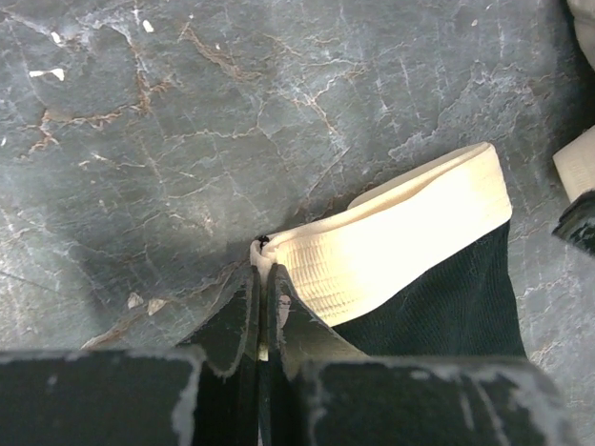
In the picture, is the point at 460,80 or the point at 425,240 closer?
the point at 425,240

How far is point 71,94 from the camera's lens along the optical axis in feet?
0.394

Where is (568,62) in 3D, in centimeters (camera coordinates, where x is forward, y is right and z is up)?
(22.8, 14.4, 8.6)

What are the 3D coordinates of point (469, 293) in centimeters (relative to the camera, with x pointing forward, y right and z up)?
(20.2, 8.2, -3.4)

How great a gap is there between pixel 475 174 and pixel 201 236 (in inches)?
4.60

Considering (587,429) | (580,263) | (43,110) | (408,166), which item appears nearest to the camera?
(43,110)

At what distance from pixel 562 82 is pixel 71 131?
23.9cm

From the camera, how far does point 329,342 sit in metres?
0.081

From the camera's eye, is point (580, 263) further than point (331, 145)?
Yes

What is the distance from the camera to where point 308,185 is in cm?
16.1

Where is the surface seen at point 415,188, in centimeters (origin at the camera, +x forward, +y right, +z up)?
(17.1, 4.8, 1.4)

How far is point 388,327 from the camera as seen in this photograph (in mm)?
181

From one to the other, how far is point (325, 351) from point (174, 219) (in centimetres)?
8.1

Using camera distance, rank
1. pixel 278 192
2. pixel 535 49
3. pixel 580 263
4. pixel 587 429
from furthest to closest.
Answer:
pixel 587 429 > pixel 580 263 > pixel 535 49 > pixel 278 192

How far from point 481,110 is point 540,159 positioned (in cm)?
5.1

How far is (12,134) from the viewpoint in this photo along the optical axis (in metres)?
0.114

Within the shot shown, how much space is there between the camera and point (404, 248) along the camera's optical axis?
6.61 inches

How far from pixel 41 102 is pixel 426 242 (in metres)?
0.146

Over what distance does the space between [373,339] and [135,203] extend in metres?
0.111

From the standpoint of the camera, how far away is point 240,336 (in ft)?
0.273

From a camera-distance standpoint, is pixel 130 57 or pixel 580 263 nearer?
pixel 130 57

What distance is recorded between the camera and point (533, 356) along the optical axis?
238 millimetres

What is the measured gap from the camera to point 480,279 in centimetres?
20.5
